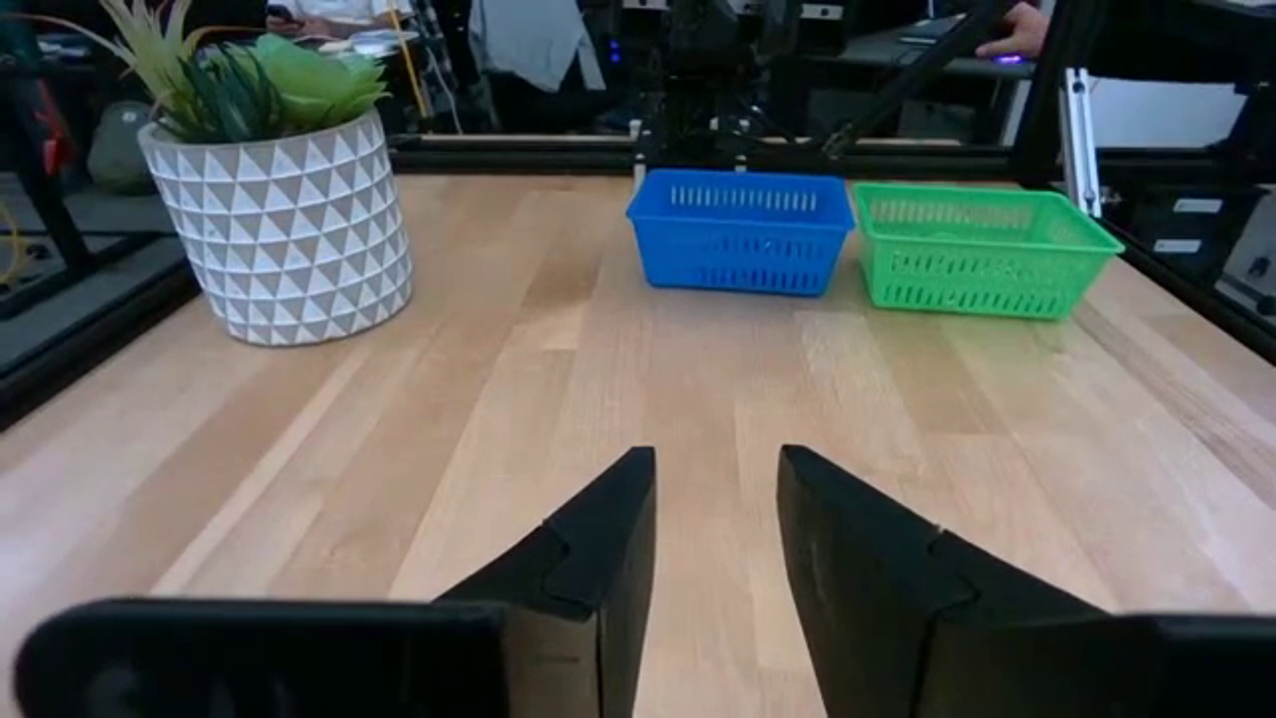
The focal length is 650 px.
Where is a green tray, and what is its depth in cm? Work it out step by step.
Pixel: (971, 250)
Endpoints: (863, 245), (1108, 258)
Size in pixels = √((1108 − 863)² + (258 − 245)²) = 245 px
True size ≈ 14.4 cm
Distance = focal length × true size ÷ size in pixels = 650 × 14.4 ÷ 245 = 38.2 cm
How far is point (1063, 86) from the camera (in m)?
0.619
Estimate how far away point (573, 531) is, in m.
0.072
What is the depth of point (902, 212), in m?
0.495
